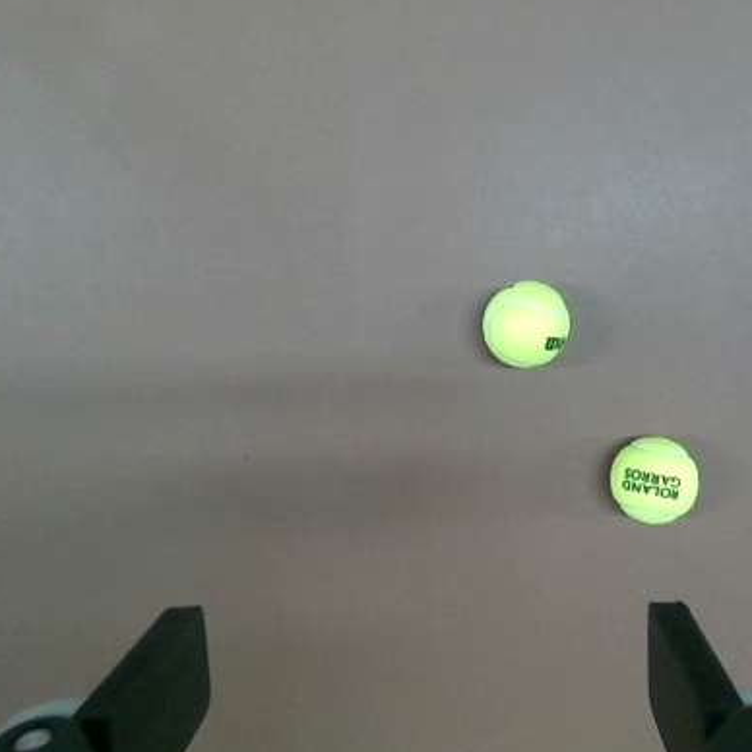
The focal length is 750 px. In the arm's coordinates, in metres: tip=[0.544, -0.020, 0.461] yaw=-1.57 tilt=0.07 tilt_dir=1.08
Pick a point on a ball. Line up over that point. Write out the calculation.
Ball: pixel (526, 320)
Where the gripper would land: (493, 369)
Gap right in the picture ≈ 0.027 m
Gap up in the picture ≈ 0.043 m
Picture right, in the arm's axes = (cos(yaw), sin(yaw)) = (cos(-1.57), sin(-1.57)) = (0.001, -1.000)
Picture up, in the arm's axes = (-sin(yaw), cos(yaw)) = (1.000, 0.001)
Move = gap right · picture right + gap up · picture up = 0.027 · (0.001, -1.000) + 0.043 · (1.000, 0.001) = (0.043, -0.027) m
New position = tip + move = (0.544, -0.020) + (0.043, -0.027) = (0.587, -0.047) m
Distance to move = √(0.043² + (-0.027)²) = 0.051 m
Lined up before the move (within 0.02 m)? 0.051 ≥ 0.02, so no
